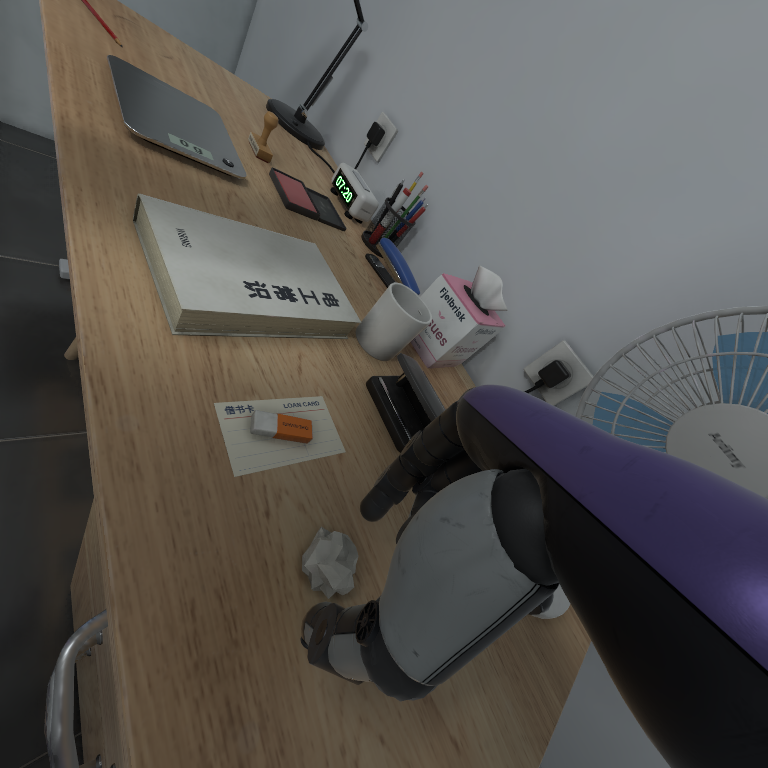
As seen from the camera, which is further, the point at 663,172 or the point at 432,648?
the point at 663,172

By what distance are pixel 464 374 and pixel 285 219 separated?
446mm

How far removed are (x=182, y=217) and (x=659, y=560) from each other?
48.2 centimetres

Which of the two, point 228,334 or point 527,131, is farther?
point 527,131

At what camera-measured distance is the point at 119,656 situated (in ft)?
0.64

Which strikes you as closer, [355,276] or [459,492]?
[459,492]

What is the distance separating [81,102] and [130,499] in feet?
1.81

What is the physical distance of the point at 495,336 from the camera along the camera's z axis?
2.174 ft

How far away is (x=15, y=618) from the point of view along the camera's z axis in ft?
2.08

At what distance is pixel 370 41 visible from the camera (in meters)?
0.87

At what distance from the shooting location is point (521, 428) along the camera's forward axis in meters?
0.14

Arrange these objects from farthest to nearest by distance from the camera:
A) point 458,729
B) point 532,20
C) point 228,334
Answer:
1. point 532,20
2. point 228,334
3. point 458,729

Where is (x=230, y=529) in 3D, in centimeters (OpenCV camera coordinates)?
(-12.1, 11.5, 26.6)

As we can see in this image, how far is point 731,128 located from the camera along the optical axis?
437 millimetres

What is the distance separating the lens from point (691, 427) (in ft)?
0.99

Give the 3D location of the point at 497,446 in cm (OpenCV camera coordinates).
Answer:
(4.9, 2.7, 14.7)

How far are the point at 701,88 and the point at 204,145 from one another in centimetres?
72.3

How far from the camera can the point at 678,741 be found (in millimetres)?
68

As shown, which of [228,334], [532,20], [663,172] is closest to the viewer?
[228,334]

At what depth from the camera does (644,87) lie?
497mm

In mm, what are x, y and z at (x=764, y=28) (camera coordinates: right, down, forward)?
(468, -437, 416)

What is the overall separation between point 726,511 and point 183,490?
0.30 meters

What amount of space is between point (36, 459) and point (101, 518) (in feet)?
2.72
